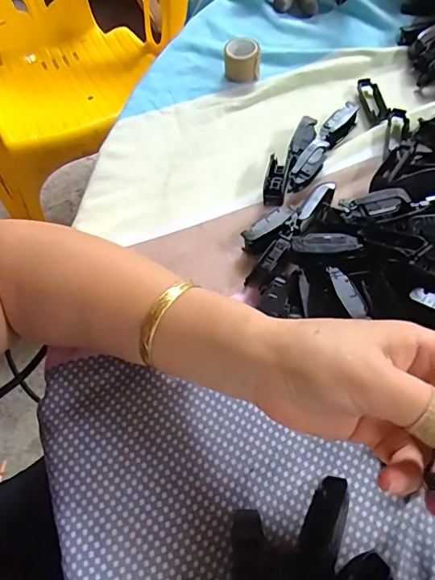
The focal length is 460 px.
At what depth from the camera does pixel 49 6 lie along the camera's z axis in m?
1.229

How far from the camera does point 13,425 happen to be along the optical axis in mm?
1114

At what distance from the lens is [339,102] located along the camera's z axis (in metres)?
0.428

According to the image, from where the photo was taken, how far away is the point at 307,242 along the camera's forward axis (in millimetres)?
318

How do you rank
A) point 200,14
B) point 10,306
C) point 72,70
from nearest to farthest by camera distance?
1. point 10,306
2. point 200,14
3. point 72,70

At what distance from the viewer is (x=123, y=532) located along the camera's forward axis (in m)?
0.265

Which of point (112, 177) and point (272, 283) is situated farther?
point (112, 177)

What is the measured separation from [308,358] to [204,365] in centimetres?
5.8

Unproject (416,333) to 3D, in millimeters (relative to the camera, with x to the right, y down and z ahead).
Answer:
(92, 20, 214)

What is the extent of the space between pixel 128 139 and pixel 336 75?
20.7 cm

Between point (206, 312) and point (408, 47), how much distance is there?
384mm

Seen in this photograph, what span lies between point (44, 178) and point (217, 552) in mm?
1031

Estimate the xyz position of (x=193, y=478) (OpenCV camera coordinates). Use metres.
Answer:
(-0.014, 0.113, 0.276)

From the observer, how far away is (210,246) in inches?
13.90

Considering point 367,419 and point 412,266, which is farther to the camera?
point 412,266

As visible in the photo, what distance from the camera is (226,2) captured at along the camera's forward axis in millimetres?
515

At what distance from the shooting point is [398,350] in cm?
20.8

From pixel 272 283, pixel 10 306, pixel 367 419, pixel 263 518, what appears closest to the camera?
pixel 367 419

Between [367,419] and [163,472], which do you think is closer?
[367,419]

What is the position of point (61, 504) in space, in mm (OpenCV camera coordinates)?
(-93, 128, 276)

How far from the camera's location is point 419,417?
0.185 metres

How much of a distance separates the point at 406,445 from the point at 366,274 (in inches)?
4.93
